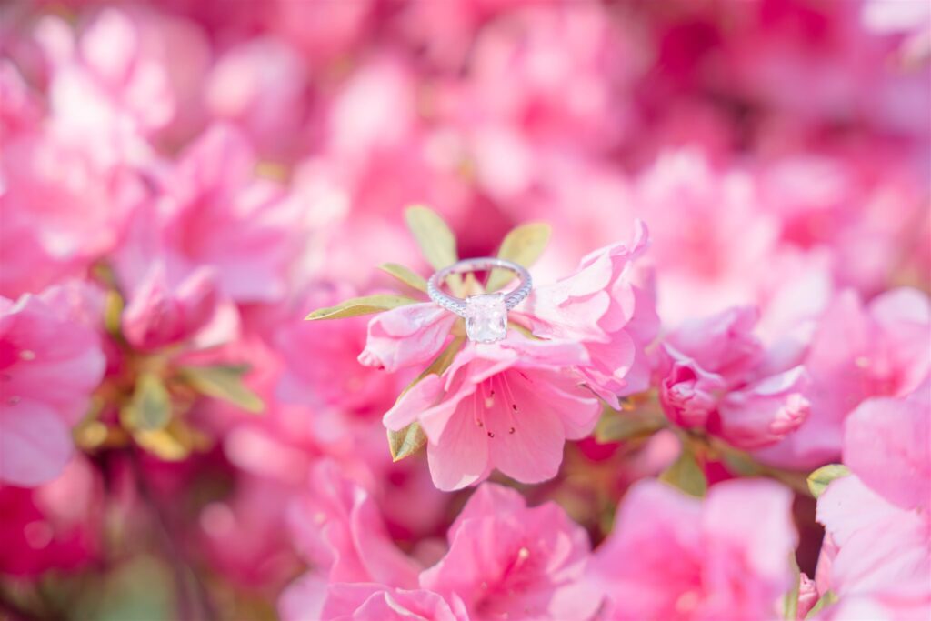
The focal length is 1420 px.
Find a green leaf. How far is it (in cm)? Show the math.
Position in the image: (414, 430)
Endpoints: (395, 460), (456, 337)
Span in pixels = sqrt((456 - 395)^2 + (460 - 337)^2) = 137 px
Physical span ≈ 2.7 cm
Distance = focal length * physical span / span in pixels = 1420 * 2.7 / 137 = 28.0 cm
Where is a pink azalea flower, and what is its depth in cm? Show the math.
Position in the image: (501, 412)
Endpoints: (389, 428), (586, 389)
Span in pixels = sqrt((586 - 389)^2 + (428 - 389)^2) = 201 px
Physical span ≈ 4.0 cm
Distance = focal length * physical span / span in pixels = 1420 * 4.0 / 201 = 28.3 cm
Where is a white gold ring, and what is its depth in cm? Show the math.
Position in the image: (483, 304)
Endpoints: (426, 287), (515, 305)
Span in pixels = sqrt((515 - 426)^2 + (305 - 287)^2) = 91 px
Physical span ≈ 1.8 cm
Distance = focal length * physical span / span in pixels = 1420 * 1.8 / 91 = 28.1 cm
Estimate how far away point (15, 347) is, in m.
0.299
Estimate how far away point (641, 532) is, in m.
0.305
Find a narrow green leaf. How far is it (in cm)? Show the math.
Position in the image: (360, 306)
Endpoints: (305, 317), (415, 300)
Span in pixels = sqrt((415 - 305)^2 + (317 - 300)^2) = 111 px
Physical span ≈ 2.3 cm
Distance = focal length * physical span / span in pixels = 1420 * 2.3 / 111 = 29.4 cm
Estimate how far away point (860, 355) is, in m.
0.321
